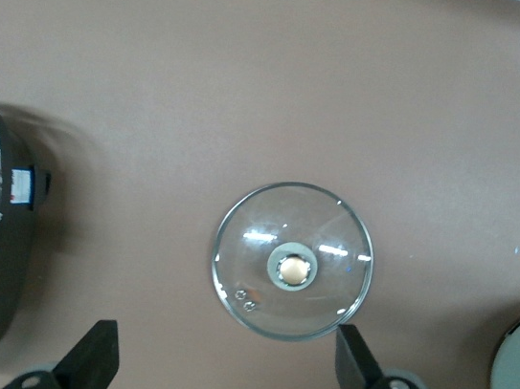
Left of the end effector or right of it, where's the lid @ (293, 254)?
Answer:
right
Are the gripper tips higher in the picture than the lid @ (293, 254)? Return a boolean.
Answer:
false
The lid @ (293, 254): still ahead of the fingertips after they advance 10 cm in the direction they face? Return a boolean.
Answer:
true
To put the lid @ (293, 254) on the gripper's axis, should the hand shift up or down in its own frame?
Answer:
down
